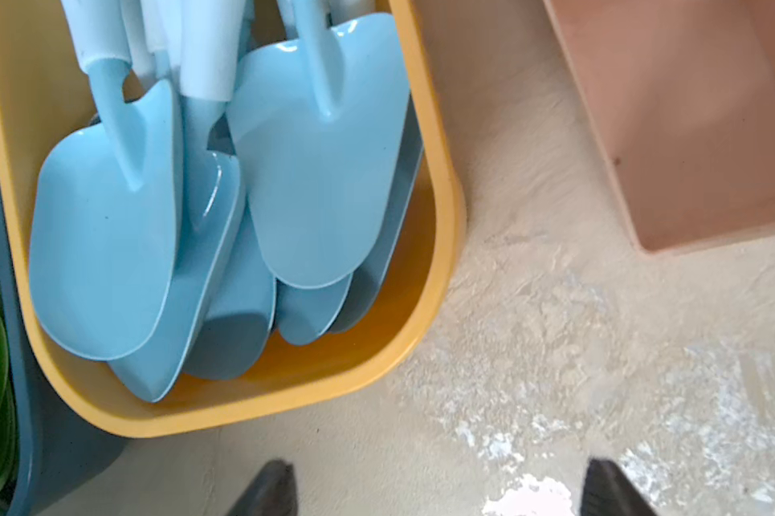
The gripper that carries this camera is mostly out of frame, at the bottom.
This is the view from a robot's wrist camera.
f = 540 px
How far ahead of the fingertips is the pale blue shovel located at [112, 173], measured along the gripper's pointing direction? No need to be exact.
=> around 12cm
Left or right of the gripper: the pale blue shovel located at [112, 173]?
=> left
